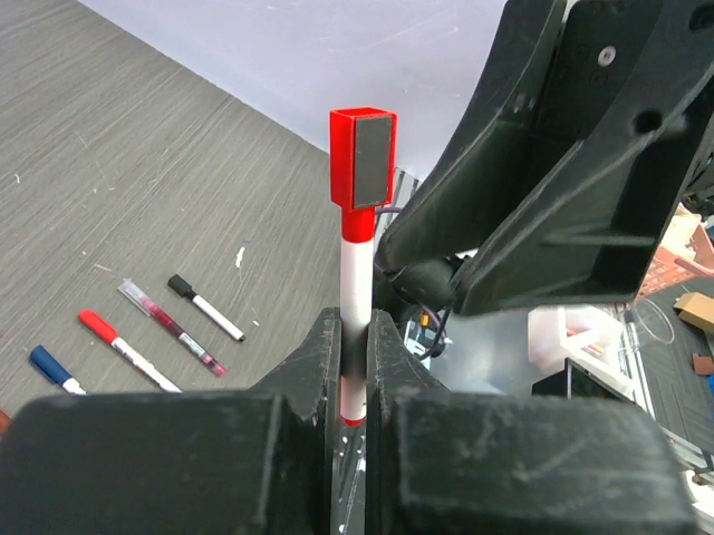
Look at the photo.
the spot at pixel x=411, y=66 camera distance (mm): 666
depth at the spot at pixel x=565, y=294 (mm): 153
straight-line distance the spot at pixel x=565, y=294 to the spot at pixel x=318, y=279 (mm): 449
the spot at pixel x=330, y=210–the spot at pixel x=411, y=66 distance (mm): 252
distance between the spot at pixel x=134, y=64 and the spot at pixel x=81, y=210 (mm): 288
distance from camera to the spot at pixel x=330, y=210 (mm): 668
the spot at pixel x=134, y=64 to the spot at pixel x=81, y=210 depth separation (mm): 161
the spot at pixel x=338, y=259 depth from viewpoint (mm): 621
